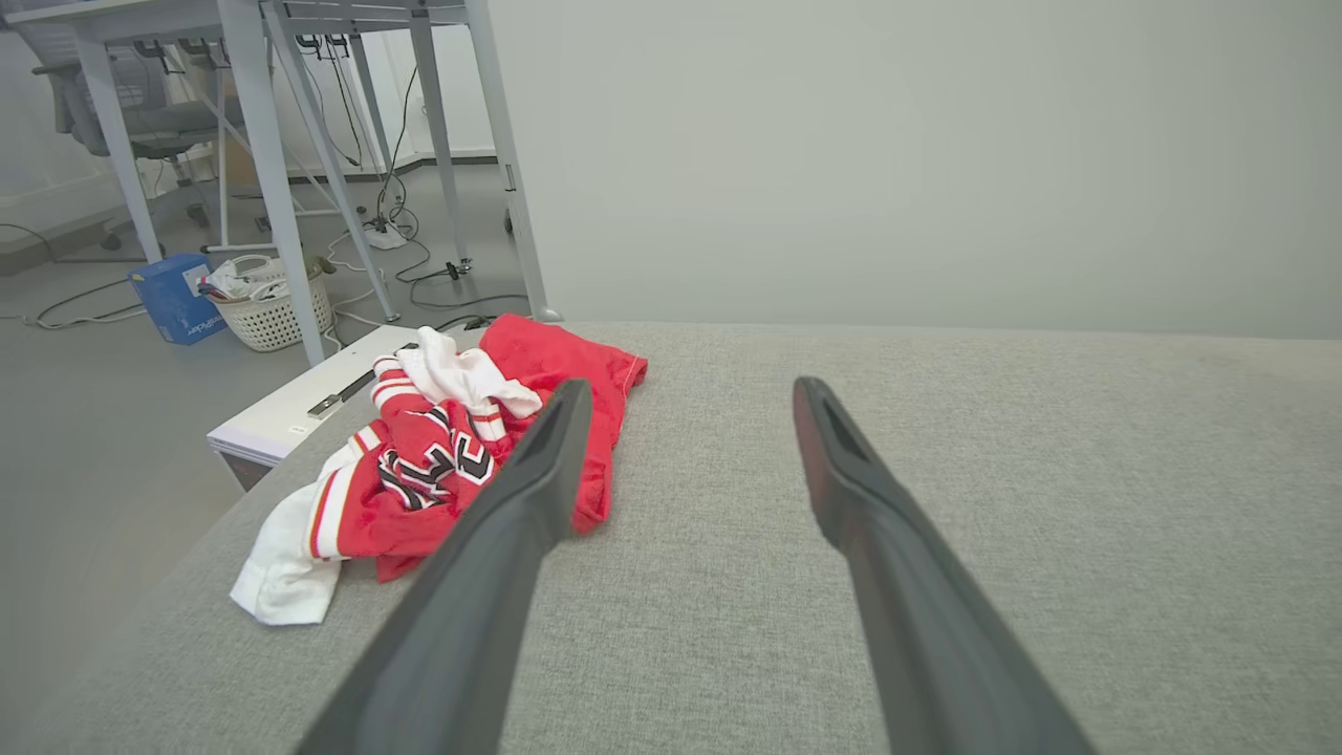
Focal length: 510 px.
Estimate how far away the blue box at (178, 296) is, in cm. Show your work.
Actual size ≈ 20.9 cm
Opposite edges: (165, 259), (195, 341)
Size in pixels = √((195 − 165)² + (341 − 259)²) = 87 px
Distance from the camera = focal length × actual size / size in pixels = 510 × 20.9 / 87 = 122.5 cm
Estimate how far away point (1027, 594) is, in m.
0.224
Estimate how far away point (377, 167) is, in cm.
257.6
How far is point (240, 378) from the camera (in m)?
1.126
